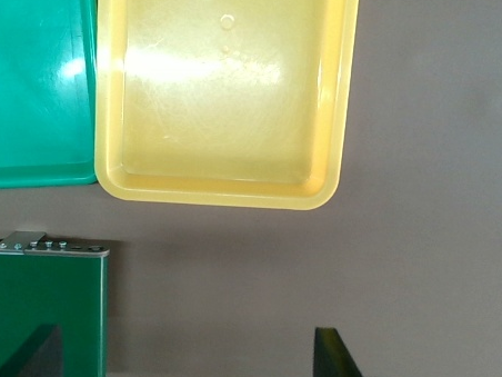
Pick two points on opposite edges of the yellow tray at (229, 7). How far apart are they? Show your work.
Actual span ~ 26.3 cm
Opposite edges: (98, 56), (350, 61)
Apparent span = sqrt((350 - 98)**2 + (61 - 56)**2) = 252 px
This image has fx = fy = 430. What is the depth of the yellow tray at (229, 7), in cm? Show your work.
Distance = focal length * actual span / apparent span = 430 * 26.3 / 252 = 44.9 cm
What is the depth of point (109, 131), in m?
0.455
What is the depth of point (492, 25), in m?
0.479
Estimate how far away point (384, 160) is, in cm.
49.9
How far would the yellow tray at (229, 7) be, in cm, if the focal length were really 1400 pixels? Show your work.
Distance = focal length * actual span / apparent span = 1400 * 26.3 / 252 = 146.1 cm
